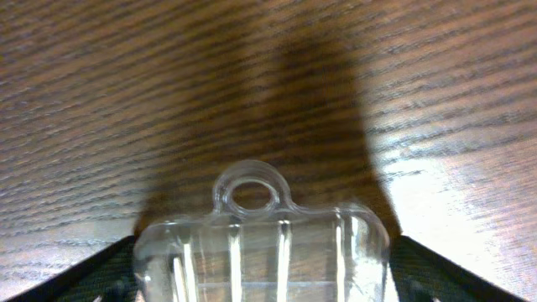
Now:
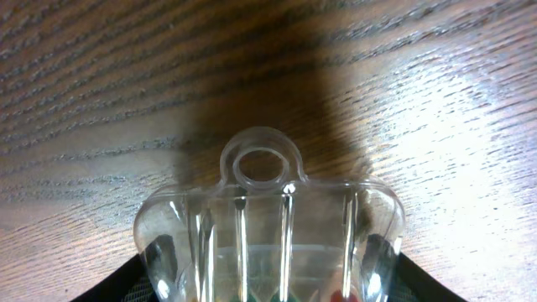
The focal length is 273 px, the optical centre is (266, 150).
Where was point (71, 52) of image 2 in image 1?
[77, 155]
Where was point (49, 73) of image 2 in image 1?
[50, 169]
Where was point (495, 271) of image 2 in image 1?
out of view
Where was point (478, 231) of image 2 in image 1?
out of view
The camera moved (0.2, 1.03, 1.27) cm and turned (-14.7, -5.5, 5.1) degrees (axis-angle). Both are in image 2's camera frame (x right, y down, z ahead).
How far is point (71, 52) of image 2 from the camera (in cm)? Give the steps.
Same point in image 1: (77, 155)
Lens distortion: small
Corrected for the turn = (77, 155) rotated by (14.7, 5.5, -5.1) degrees = (108, 101)
Disparity in y = 101 - 52 = 49 px
Pixels from centre = 101 - 150 = -49 px
Depth = (focal length * move down - pixels from centre * move ahead) / disparity = (273 * 1.03 - (-49) * 1.27) / 49 = (281.19 - (-62.23)) / 49 = 343.42 / 49 = 7.0 cm
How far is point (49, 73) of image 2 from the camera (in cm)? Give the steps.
Same point in image 1: (50, 169)
Lens distortion: small
Corrected for the turn = (50, 169) rotated by (14.7, 5.5, -5.1) degrees = (88, 117)
Disparity in y = 117 - 73 = 44 px
Pixels from centre = 117 - 150 = -33 px
Depth = (focal length * move down - pixels from centre * move ahead) / disparity = (273 * 1.03 - (-33) * 1.27) / 44 = (281.19 - (-41.91)) / 44 = 323.1 / 44 = 7.3 cm
